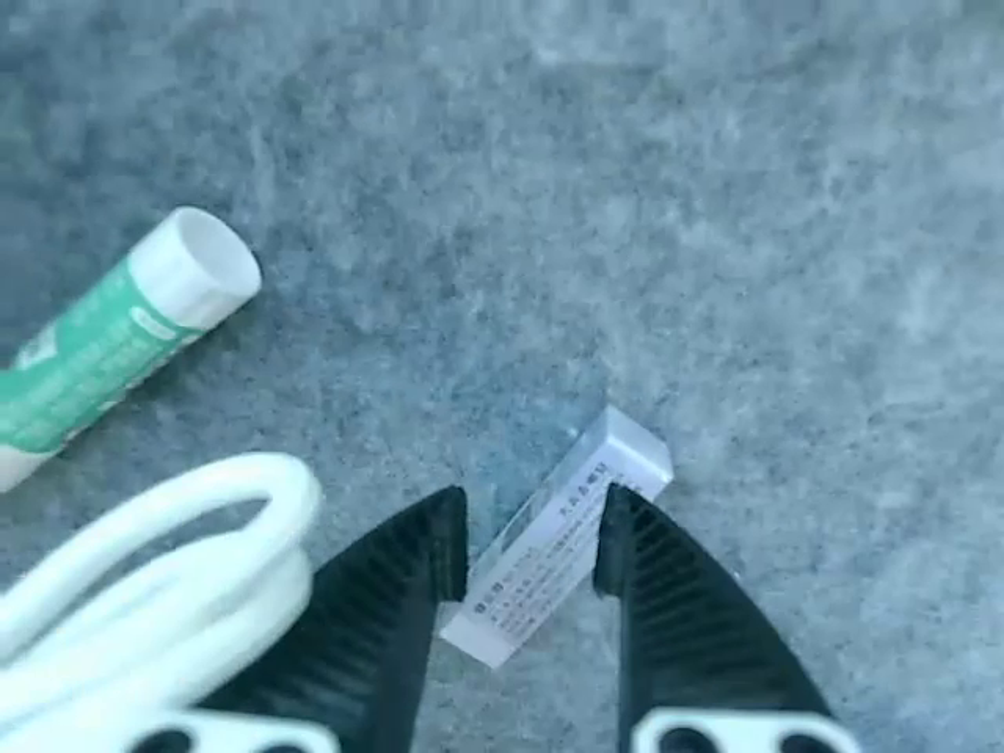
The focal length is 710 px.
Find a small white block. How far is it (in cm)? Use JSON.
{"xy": [552, 546], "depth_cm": 13.9}
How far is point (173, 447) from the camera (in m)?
0.16
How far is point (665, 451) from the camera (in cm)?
14.4
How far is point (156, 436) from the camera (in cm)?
15.9
